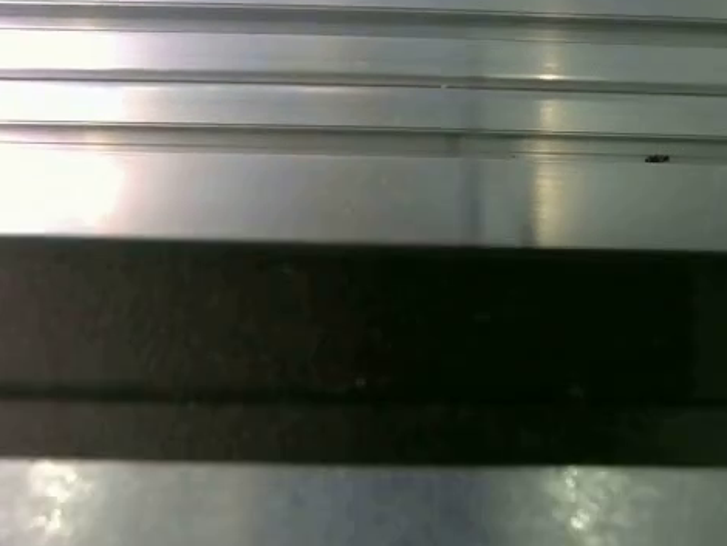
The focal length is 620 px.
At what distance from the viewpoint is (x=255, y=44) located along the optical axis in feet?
0.674

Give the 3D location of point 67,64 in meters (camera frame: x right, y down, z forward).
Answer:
(-0.101, -0.071, 0.201)

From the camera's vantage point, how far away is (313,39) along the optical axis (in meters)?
0.207

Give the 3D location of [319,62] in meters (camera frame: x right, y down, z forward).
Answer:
(-0.015, -0.072, 0.208)

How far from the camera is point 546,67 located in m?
0.212

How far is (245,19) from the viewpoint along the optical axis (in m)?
0.204

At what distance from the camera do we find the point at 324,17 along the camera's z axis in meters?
0.206

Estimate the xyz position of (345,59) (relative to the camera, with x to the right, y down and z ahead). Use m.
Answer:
(-0.006, -0.073, 0.208)

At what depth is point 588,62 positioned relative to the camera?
212mm

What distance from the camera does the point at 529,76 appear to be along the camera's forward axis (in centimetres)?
21.1

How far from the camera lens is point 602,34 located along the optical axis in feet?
0.695

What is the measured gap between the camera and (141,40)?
0.670 ft
